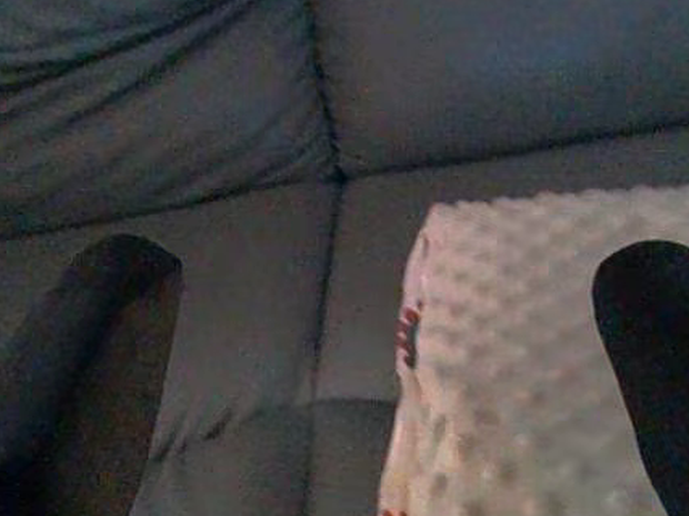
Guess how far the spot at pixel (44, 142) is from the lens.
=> It's roughly 57.0 centimeters from the lens.
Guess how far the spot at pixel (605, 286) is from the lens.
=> It's roughly 10.2 centimeters from the lens.
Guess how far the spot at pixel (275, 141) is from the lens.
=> It's roughly 58.2 centimeters from the lens.
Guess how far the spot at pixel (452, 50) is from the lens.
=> It's roughly 53.7 centimeters from the lens.
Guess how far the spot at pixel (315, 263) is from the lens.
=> It's roughly 44.8 centimeters from the lens.
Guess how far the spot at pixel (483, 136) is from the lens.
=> It's roughly 54.9 centimeters from the lens.
